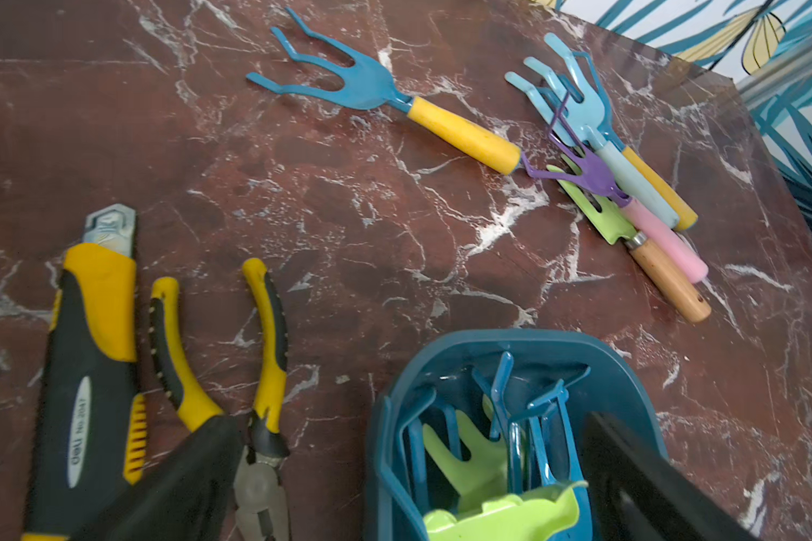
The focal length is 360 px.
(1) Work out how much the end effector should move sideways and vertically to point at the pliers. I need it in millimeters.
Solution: left 69 mm; down 93 mm
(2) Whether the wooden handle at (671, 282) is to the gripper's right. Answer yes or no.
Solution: yes
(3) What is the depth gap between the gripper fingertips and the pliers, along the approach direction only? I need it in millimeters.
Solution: approx. 34 mm
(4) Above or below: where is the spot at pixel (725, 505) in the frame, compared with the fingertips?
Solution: below
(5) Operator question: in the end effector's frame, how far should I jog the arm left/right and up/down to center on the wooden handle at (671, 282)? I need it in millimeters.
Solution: right 239 mm; down 106 mm
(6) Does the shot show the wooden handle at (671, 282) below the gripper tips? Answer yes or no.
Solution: no
